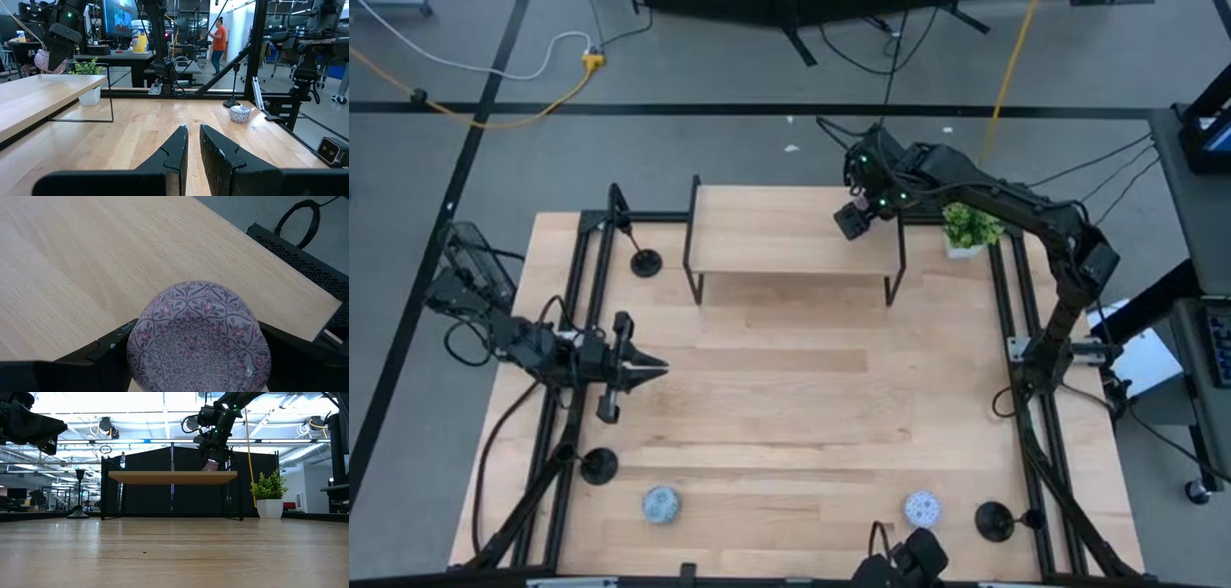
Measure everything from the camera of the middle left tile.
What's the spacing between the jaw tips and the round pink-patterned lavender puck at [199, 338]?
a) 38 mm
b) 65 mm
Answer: a) 38 mm
